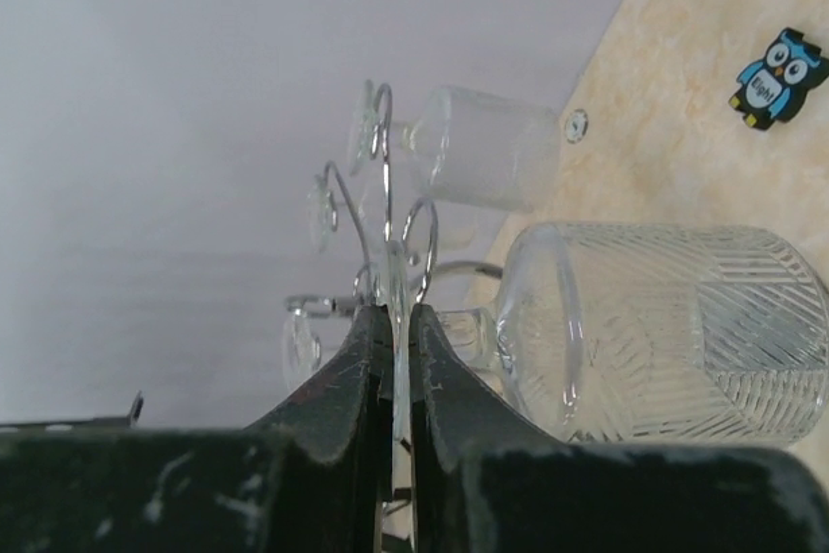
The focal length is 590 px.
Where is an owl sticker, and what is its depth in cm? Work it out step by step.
Position in the image: (791, 70)
Edges: (759, 60), (802, 104)
Size in the image = √((802 − 759)² + (104 − 60)²) = 62 px
Physical size ≈ 4.9 cm
Distance from the camera = focal length × physical size / size in the image = 590 × 4.9 / 62 = 46.6 cm
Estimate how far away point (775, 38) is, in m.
0.475
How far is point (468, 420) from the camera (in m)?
0.077
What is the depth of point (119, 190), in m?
0.664
